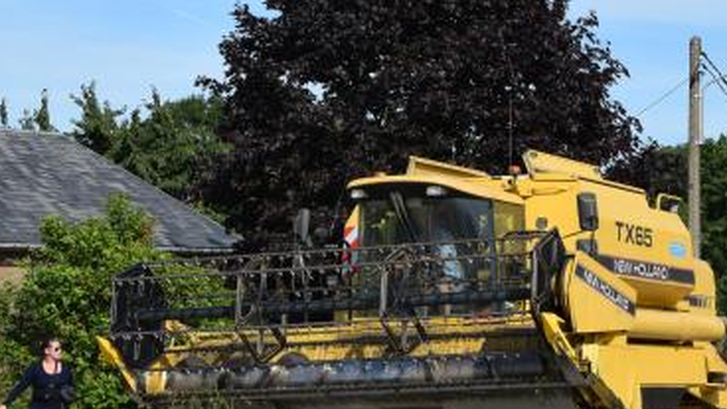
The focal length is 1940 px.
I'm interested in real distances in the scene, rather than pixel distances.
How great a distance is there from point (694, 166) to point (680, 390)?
41.9ft

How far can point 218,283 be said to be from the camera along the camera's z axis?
24205mm

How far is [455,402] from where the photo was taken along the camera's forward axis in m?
17.4

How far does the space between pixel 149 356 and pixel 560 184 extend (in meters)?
4.57

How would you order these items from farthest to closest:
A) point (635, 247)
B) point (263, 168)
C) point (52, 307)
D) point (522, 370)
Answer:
point (263, 168) > point (52, 307) > point (635, 247) > point (522, 370)

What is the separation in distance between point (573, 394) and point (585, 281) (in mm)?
1020

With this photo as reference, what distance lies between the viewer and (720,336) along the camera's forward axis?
22407 millimetres

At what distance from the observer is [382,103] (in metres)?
30.5

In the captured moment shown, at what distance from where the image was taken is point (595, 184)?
2048 cm

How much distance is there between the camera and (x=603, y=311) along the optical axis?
57.4ft

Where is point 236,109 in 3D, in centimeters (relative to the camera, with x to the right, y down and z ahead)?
(-209, -156, 3212)

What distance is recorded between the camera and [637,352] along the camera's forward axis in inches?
747

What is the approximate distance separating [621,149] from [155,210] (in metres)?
15.8

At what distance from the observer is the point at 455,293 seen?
17.7 metres

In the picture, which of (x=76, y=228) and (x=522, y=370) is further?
(x=76, y=228)

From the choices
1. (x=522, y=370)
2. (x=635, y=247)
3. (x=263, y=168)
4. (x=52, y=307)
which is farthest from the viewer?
(x=263, y=168)

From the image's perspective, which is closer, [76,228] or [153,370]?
[153,370]

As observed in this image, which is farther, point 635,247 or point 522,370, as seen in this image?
point 635,247

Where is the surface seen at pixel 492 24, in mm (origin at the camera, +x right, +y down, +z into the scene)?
(2043, -2840, 30551)

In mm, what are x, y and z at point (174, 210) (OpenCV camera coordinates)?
(-4427, 141, 45973)

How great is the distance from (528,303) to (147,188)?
1189 inches

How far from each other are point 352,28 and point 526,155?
10668mm

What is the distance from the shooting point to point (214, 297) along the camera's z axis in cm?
2279
